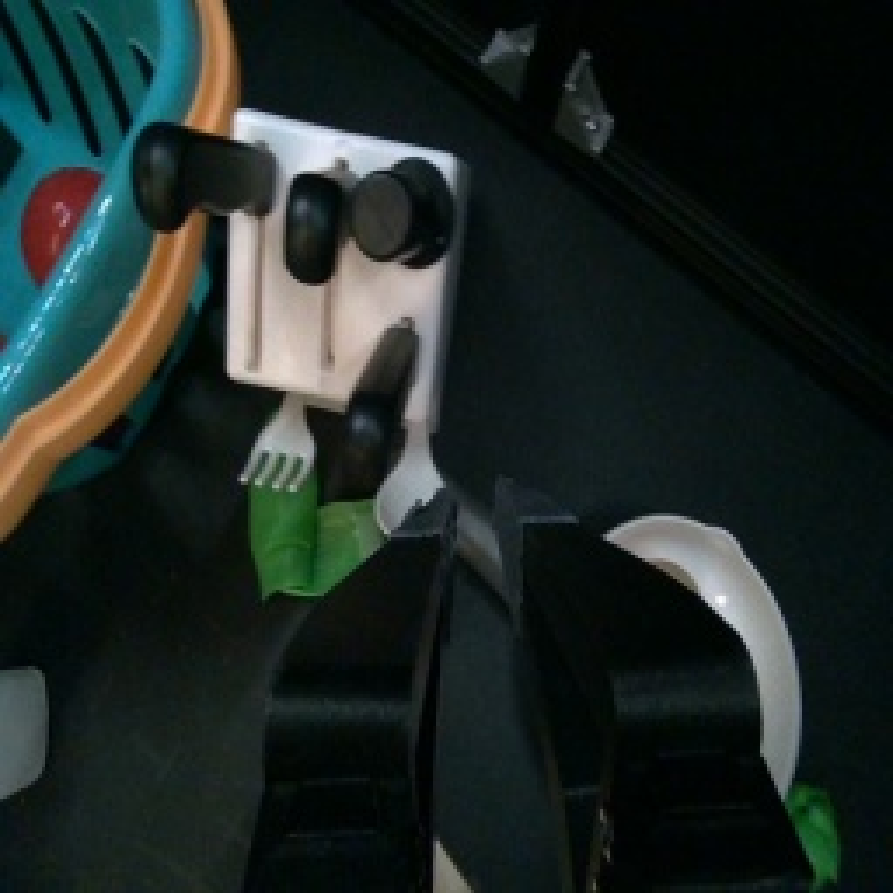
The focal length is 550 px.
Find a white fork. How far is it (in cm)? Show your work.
Location: (284, 455)
Edges: (258, 434), (313, 457)
Apparent size = sqrt((313 - 258)^2 + (457 - 434)^2) = 60 px
Real size ≈ 3.0 cm
Depth = focal length * real size / apparent size = 550 * 3.0 / 60 = 27.5 cm
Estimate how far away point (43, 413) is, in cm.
16.3
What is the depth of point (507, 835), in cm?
25.0
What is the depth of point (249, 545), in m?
0.28
